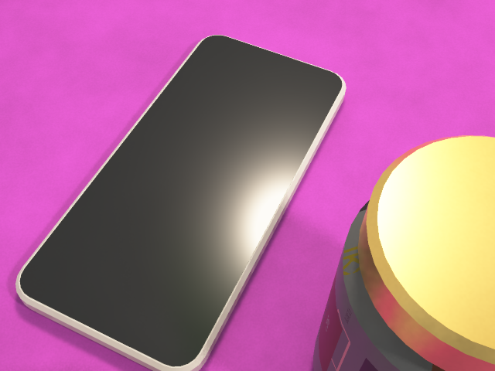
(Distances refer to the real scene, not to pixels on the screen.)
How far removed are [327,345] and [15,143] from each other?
16.6 cm

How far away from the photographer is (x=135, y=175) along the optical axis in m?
0.239

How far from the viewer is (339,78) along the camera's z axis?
0.272 meters

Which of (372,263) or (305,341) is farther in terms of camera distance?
(305,341)

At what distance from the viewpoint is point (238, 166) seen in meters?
0.242

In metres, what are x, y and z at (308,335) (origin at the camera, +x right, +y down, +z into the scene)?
(0.022, 0.053, 0.209)

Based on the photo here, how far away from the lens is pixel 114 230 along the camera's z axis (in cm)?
22.4

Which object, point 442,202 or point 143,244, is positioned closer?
point 442,202

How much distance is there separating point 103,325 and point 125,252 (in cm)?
2.9

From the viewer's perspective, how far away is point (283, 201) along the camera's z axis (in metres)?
0.233

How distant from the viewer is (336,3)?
0.317 m

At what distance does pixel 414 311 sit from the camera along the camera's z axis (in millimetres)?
115

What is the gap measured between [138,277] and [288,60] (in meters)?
0.128

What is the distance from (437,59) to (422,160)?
0.576 feet

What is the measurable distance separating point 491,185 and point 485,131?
0.146m

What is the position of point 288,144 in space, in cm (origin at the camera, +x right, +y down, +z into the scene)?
(1.7, -1.7, 24.9)

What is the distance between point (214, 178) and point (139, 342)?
73 mm

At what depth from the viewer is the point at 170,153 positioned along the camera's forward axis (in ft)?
0.806

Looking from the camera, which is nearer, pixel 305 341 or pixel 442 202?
pixel 442 202

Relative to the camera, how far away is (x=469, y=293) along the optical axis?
0.382 ft

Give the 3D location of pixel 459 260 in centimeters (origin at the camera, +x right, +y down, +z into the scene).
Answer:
(4.3, 1.5, 12.1)
